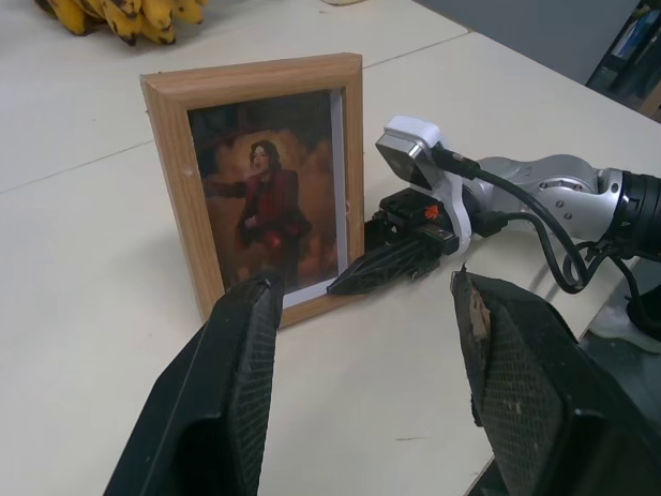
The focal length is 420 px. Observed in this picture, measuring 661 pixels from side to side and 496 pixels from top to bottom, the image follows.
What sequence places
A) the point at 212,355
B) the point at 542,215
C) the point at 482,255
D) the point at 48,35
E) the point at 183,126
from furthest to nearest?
the point at 48,35, the point at 482,255, the point at 542,215, the point at 183,126, the point at 212,355

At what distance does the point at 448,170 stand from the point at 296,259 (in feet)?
0.363

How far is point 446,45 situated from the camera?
2.116ft

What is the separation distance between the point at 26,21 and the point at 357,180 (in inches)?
20.40

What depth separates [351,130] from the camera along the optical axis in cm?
24.8

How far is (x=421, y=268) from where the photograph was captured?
0.315 m

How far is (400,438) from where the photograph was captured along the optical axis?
0.253m

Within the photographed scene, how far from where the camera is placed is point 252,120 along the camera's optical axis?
218 mm

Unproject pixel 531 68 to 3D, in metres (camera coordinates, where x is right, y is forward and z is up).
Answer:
(0.303, 0.634, 0.271)

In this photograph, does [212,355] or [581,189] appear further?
[581,189]

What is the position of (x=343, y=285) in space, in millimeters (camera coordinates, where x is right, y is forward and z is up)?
(8, 286, -25)

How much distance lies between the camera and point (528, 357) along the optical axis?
66 millimetres

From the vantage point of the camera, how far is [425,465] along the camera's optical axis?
0.245 m

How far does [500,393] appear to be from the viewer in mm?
76

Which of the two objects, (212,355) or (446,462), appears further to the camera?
(446,462)

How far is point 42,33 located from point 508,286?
24.22 inches

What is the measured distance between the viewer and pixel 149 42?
0.525 meters

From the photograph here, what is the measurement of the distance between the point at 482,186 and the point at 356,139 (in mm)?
115

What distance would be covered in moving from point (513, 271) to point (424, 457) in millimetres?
172

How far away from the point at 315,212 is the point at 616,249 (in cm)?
21.9

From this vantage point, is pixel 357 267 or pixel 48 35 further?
pixel 48 35

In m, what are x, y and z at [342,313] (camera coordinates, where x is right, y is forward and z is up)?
(0.008, 0.302, -0.046)

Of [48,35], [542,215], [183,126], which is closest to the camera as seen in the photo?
[183,126]
